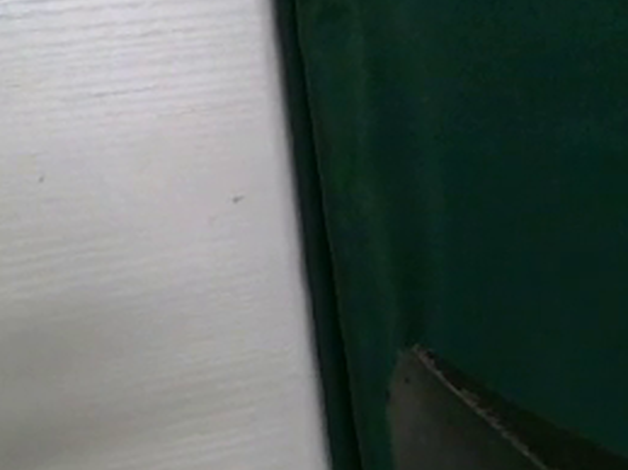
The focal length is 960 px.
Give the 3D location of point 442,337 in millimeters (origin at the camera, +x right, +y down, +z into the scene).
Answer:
(41, 34, 319)

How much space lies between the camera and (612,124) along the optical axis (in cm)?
33.5

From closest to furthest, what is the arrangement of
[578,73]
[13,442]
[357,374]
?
[13,442]
[357,374]
[578,73]

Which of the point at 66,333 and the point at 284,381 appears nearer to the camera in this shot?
the point at 66,333

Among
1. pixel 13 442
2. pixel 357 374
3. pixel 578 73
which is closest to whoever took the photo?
pixel 13 442

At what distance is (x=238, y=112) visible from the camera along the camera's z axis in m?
0.294

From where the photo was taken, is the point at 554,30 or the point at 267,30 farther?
the point at 554,30

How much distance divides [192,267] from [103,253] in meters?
0.029

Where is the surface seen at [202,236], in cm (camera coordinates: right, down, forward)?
(-3.5, 0.0, 29.4)

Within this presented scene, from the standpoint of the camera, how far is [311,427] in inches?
12.42

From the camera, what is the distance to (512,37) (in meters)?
0.318

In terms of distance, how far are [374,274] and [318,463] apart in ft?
0.217

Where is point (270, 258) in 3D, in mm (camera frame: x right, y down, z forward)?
(-14, 7, 303)

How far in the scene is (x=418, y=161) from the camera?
0.310m

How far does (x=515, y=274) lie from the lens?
0.328 metres

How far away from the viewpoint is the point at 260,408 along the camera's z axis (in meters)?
0.308

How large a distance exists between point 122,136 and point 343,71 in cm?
7.1

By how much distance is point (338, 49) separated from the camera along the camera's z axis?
0.297m

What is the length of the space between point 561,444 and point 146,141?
0.203 m

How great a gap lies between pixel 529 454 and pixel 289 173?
208 mm

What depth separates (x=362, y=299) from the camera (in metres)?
0.307

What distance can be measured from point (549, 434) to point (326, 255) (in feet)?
0.668
